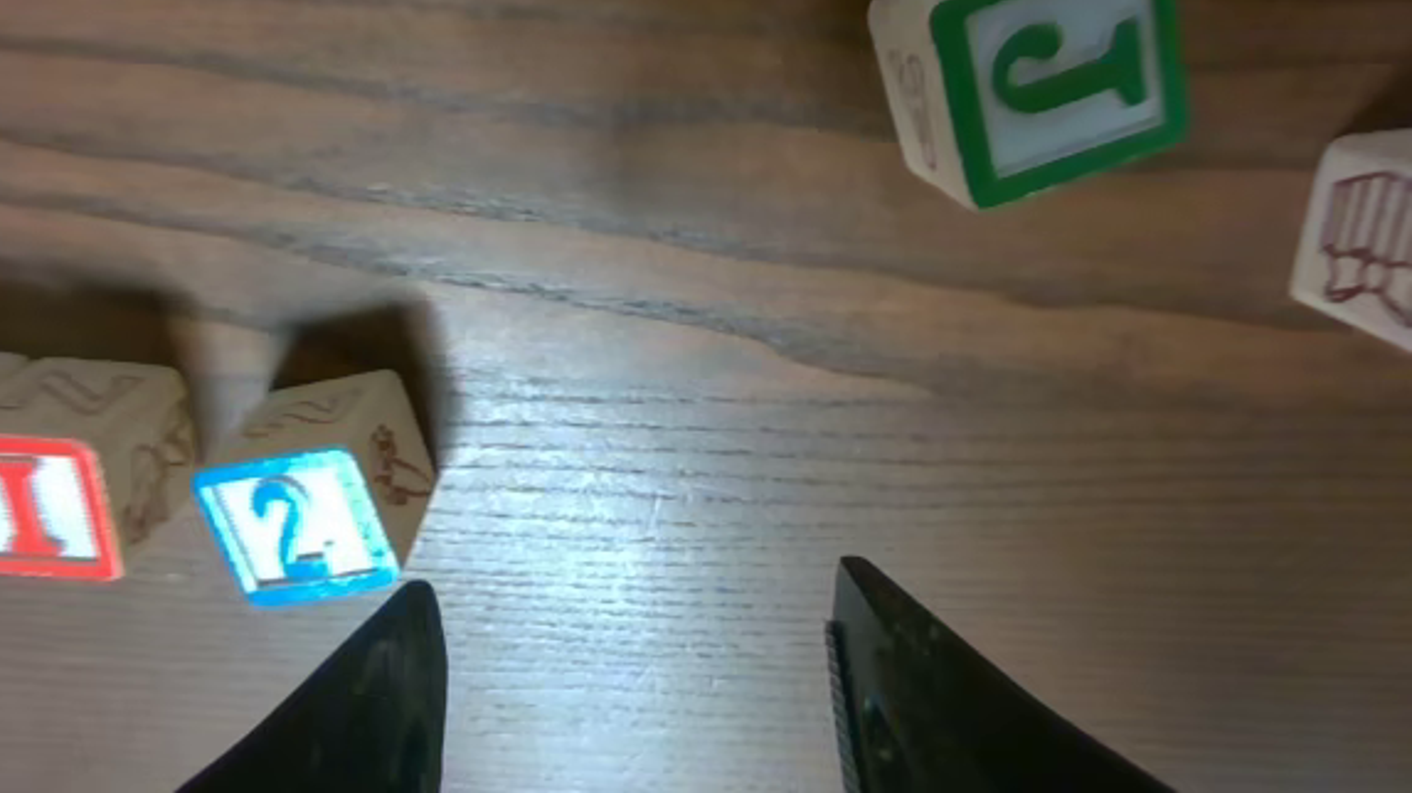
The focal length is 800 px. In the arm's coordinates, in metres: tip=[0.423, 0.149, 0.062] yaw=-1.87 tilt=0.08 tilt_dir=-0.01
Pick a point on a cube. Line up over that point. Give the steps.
Cube: at (1354, 252)
Spot straight below the gripper: (625, 399)
Error right in the picture ≈ 0.123 m
Error up in the picture ≈ 0.034 m
Picture right, in the arm's axes = (cos(yaw), sin(yaw)) = (cos(-1.87), sin(-1.87)) = (-0.295, -0.956)
Picture up, in the arm's axes = (-sin(yaw), cos(yaw)) = (0.956, -0.295)
Move = error right * picture right + error up * picture up = 0.123 * (-0.295, -0.956) + 0.034 * (0.956, -0.295) = (-0.004, -0.128) m
Target = tip + move = (0.423, 0.149) + (-0.004, -0.128) = (0.419, 0.021) m
Length of the move = sqrt((-0.004)^2 + (-0.128)^2) = 0.128 m
Lined up to begin with (within 0.02 m)? 0.128 >= 0.02, so no
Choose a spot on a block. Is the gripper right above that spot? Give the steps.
Block: at (1026, 40)
Spot straight below the gripper: (625, 399)
Error right in the picture ≈ 0.053 m
Error up in the picture ≈ 0.067 m
Picture right, in the arm's axes = (cos(yaw), sin(yaw)) = (cos(-1.87), sin(-1.87)) = (-0.295, -0.956)
Picture up, in the arm's axes = (-sin(yaw), cos(yaw)) = (0.956, -0.295)
Move = error right * picture right + error up * picture up = 0.053 * (-0.295, -0.956) + 0.067 * (0.956, -0.295) = (0.048, -0.070) m
Target = tip + move = (0.423, 0.149) + (0.048, -0.070) = (0.471, 0.079) m
Length of the move = sqrt(0.048^2 + (-0.070)^2) = 0.085 m
Lined up (within 0.02 m)? 0.085 >= 0.02, so no
